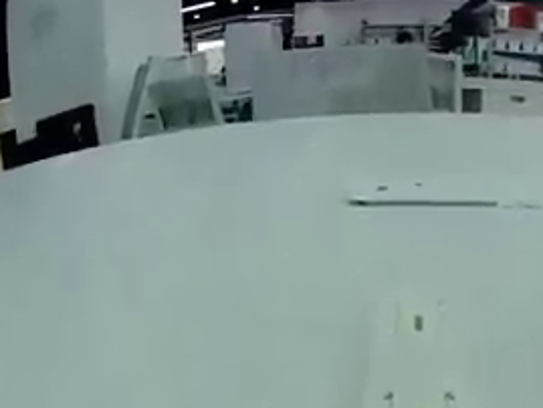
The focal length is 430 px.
**Estimate the distance from the camera to pixel [81, 59]. Give it in mm. A rough figure will do.**
2516 mm.

**Which is closer: pixel [283, 231], pixel [412, 388]?**
Pixel [412, 388].

**pixel [178, 79] vs pixel [400, 299], which is further away**
Pixel [178, 79].

**What's the straight distance from pixel [178, 79] over to pixel [412, 388] (mm)? A rough figure will do.**
2500 mm.

